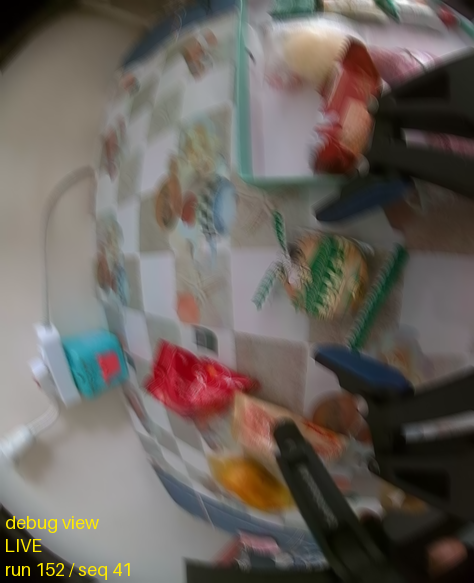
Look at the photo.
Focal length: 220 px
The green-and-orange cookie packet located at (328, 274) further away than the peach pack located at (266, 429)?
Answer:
No
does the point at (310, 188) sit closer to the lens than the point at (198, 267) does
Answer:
Yes
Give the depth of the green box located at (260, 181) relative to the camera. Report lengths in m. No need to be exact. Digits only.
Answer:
0.12
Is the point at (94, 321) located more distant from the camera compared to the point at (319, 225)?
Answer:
Yes
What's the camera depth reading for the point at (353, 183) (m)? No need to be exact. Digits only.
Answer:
0.07
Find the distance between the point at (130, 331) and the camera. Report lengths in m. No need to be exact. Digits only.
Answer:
0.26
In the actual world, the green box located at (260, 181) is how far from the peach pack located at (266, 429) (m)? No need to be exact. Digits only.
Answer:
0.17
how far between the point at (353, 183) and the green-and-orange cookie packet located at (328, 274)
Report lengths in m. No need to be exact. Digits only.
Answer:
0.05
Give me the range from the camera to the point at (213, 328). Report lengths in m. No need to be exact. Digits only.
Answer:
0.19
